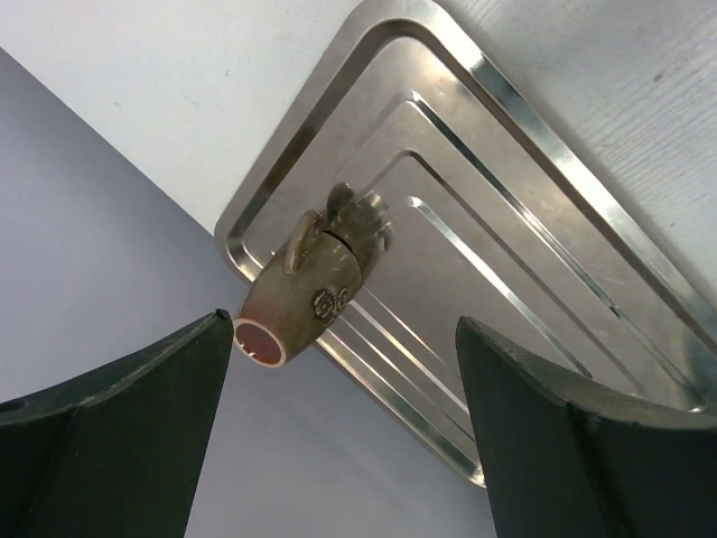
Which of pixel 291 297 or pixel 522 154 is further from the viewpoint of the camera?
pixel 291 297

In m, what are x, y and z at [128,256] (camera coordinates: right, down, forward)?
(-0.194, -0.015, 0.372)

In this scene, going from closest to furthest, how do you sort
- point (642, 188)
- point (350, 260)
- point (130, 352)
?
point (642, 188)
point (350, 260)
point (130, 352)

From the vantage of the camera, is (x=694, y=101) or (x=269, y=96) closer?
(x=694, y=101)

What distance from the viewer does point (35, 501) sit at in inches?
2.52

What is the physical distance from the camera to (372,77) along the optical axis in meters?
0.236

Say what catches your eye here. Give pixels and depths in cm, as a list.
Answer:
- tray (538, 258): 25.5 cm

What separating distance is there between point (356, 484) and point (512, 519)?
12.75 inches

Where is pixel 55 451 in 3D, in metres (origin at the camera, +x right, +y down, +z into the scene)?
(-0.045, 0.027, 0.066)

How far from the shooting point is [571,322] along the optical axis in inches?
10.65

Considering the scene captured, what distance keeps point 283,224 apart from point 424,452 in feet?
0.898

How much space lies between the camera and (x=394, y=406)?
391mm

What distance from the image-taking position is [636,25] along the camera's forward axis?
0.177 m

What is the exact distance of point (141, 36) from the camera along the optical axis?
0.938 feet

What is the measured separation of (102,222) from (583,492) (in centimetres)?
40.5

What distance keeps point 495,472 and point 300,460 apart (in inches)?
11.69

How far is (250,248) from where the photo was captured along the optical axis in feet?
1.187

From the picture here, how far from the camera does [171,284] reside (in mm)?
381
